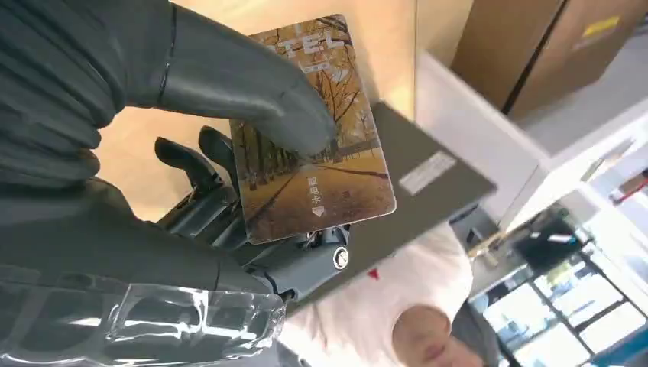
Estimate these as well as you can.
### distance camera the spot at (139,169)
418 mm.

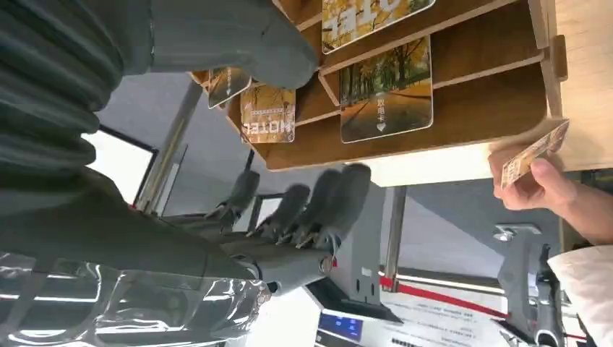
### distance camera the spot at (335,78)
184 mm.

